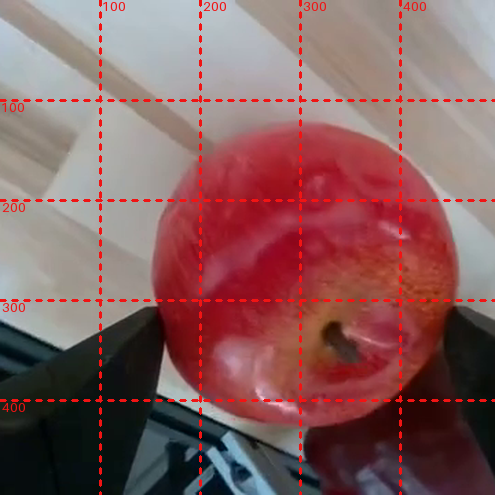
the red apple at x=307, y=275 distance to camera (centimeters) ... 8.9
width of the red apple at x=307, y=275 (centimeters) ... 6.7
